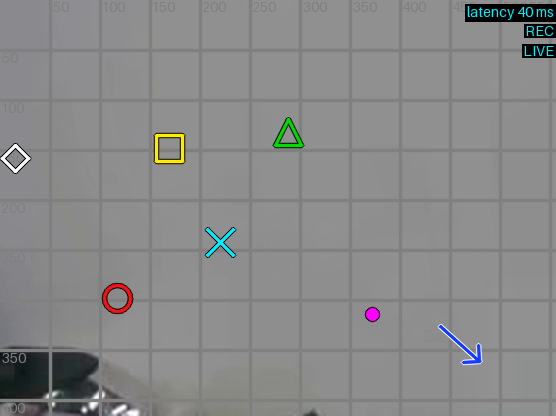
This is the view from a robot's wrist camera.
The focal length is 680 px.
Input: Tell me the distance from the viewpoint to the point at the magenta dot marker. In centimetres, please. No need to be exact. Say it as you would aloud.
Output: sixty-nine centimetres
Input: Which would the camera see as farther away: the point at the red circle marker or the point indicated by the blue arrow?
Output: the point at the red circle marker
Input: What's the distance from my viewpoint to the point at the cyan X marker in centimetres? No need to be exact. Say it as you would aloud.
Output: seventy-three centimetres
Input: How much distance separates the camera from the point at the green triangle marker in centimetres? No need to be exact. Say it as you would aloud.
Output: seventy-one centimetres
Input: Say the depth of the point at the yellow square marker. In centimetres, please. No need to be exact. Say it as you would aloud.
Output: seventy-four centimetres
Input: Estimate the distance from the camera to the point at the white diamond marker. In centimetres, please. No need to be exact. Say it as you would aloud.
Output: seventy-nine centimetres
